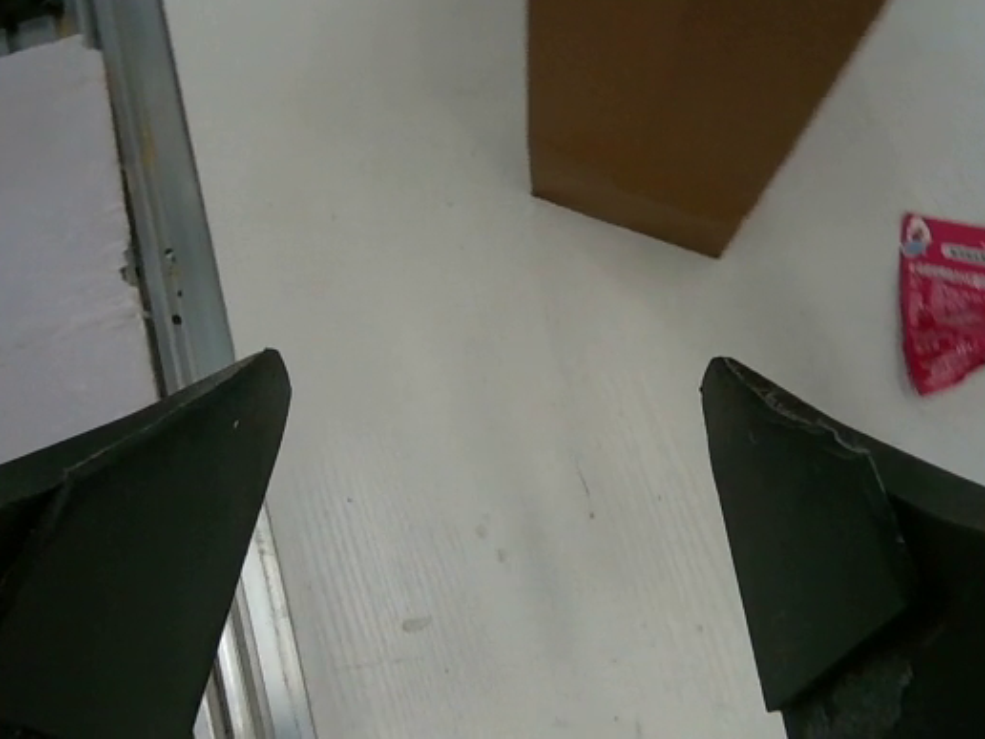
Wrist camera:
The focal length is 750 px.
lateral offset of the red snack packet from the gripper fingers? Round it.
The lateral move that lines the hand up with the red snack packet is 10 inches right.
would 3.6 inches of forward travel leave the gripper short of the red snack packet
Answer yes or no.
yes
